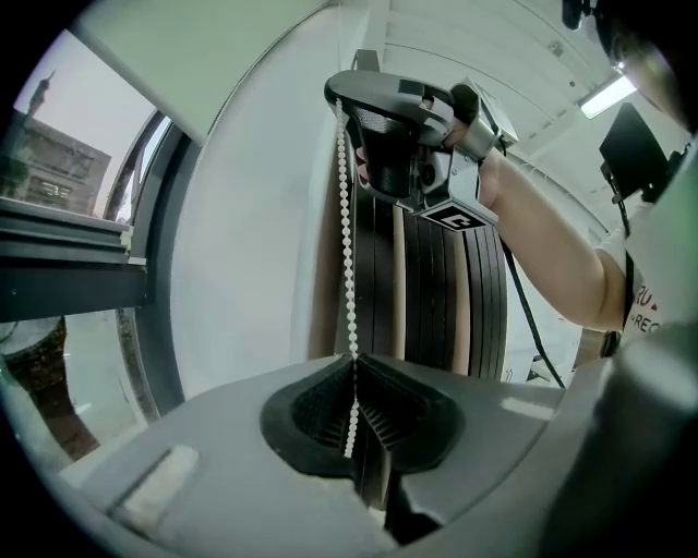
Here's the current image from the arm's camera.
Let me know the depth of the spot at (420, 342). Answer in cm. Approximately 34.5 centimeters
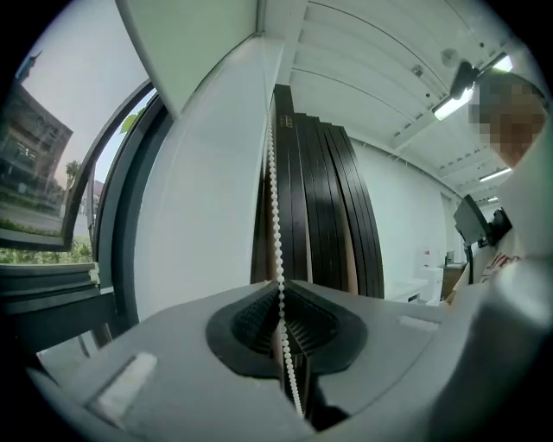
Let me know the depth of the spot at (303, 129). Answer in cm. Approximately 46.3 centimeters
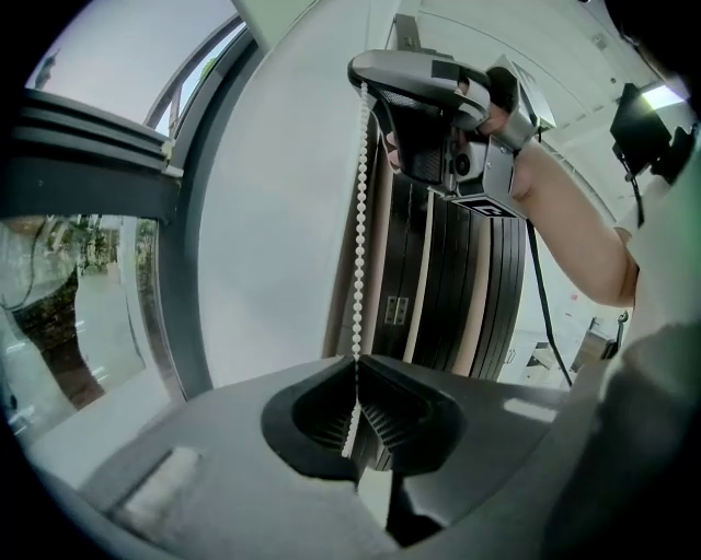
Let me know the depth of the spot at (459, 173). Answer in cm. Approximately 11.5 centimeters
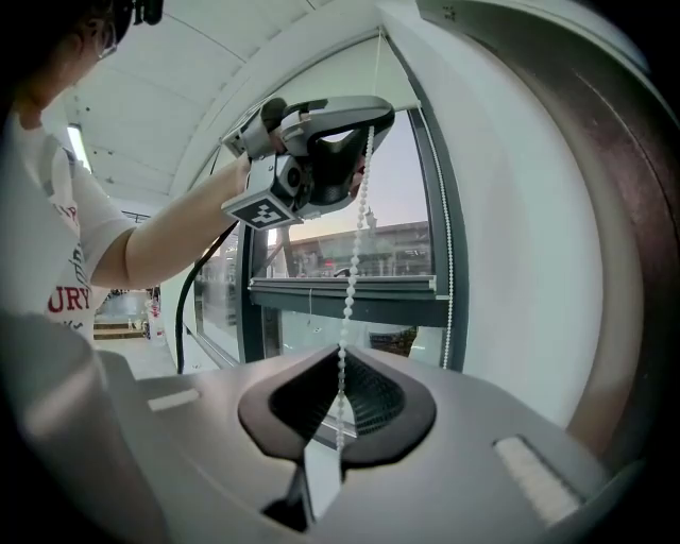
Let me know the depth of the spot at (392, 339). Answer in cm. Approximately 48.2 centimeters
